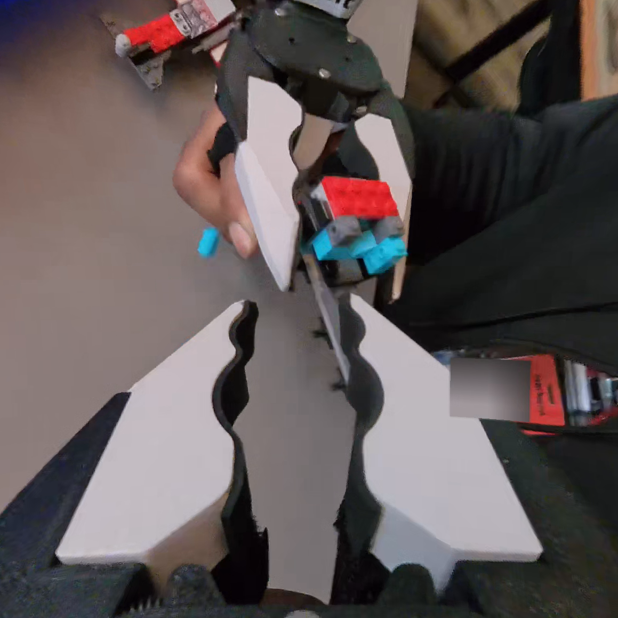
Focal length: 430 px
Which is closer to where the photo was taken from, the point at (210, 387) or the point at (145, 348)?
the point at (210, 387)
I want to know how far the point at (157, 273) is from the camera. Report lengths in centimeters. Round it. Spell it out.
twenty-nine centimetres
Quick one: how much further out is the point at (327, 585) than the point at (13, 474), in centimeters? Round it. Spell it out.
ten centimetres
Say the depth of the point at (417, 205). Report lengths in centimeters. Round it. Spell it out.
thirty-eight centimetres
